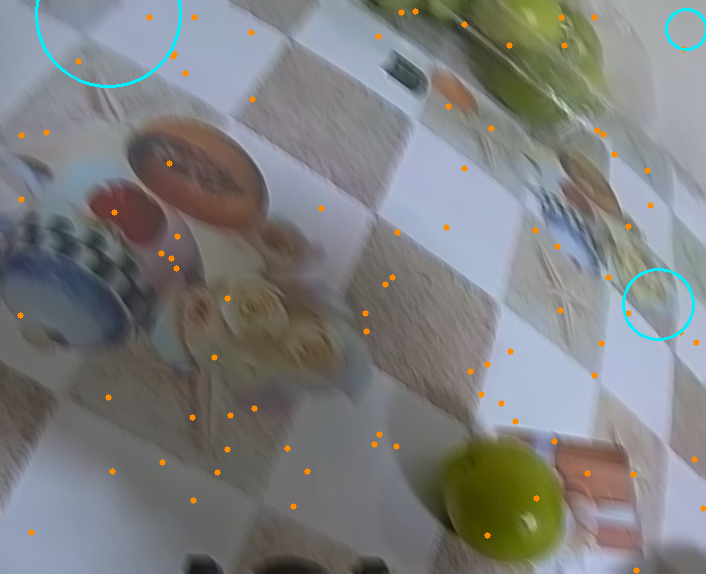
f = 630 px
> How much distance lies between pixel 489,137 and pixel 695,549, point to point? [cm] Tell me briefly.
24.1 centimeters
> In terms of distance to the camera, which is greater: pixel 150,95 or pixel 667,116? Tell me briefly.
Pixel 667,116.
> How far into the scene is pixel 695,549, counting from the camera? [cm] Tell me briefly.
Close to 28.4 centimeters.
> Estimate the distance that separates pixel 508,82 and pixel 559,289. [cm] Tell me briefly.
Roughly 11.9 centimeters in a straight line.
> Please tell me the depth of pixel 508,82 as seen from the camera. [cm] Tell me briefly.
Approximately 32.9 centimeters.
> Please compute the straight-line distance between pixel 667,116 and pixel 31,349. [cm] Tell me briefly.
Best guess: 44.9 centimeters.
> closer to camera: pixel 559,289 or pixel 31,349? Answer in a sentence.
It looks like pixel 31,349 is nearer.
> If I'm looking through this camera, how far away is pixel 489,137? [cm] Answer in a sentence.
The camera is 31.2 centimeters from pixel 489,137.
